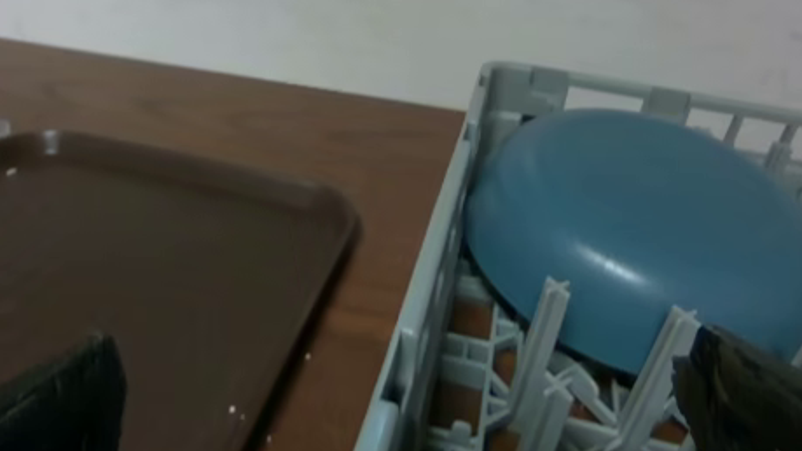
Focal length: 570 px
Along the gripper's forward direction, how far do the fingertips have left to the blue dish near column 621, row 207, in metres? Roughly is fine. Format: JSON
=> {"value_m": 0.18}
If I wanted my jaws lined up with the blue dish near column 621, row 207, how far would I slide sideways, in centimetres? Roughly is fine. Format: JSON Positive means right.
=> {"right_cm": 11}
